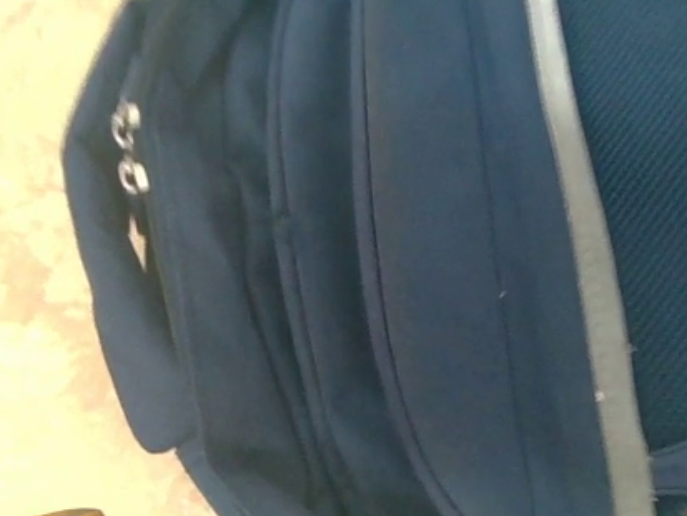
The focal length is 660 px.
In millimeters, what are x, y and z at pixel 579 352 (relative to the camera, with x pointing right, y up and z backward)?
(55, -22, -149)

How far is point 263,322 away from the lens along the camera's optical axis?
18.3cm

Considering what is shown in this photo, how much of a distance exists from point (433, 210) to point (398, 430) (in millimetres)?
57

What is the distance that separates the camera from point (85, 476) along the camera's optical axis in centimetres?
23.5

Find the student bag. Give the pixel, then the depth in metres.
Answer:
(493,275), 0.163 metres

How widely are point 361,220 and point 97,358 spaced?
0.431 ft

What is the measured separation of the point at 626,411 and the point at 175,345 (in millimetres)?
114

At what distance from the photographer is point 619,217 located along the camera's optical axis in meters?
0.160

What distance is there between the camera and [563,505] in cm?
14.3

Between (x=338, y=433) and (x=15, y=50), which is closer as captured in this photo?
(x=338, y=433)

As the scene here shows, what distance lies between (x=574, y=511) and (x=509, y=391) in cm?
3.1

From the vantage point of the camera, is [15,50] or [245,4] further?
[15,50]

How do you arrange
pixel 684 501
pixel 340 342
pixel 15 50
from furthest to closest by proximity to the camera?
1. pixel 15 50
2. pixel 340 342
3. pixel 684 501

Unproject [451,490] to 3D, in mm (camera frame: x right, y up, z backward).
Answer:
(26, -55, -151)

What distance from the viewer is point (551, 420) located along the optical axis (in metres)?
0.148

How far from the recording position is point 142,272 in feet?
0.623

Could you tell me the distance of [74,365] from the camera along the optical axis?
0.252 m

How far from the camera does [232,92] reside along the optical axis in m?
0.210
